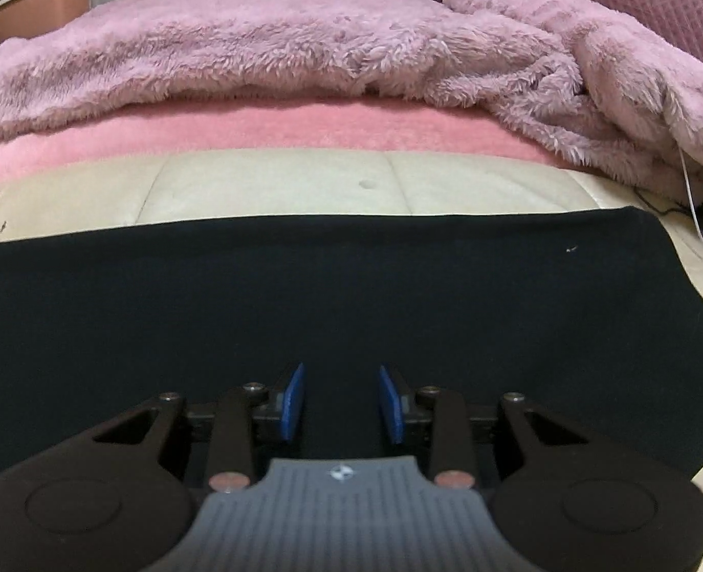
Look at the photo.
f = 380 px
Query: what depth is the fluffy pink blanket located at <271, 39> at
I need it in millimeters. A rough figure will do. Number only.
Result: 320
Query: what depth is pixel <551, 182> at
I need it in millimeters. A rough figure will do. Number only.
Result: 313
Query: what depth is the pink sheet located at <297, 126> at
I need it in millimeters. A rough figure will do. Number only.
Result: 340
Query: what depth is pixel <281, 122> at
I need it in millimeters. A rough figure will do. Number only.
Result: 340
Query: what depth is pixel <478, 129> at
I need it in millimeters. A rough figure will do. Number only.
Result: 363
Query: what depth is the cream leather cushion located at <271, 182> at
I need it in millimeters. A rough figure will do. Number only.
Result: 272
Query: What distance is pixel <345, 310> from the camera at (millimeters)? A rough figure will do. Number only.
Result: 179
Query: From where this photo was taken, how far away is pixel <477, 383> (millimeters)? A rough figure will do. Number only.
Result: 158
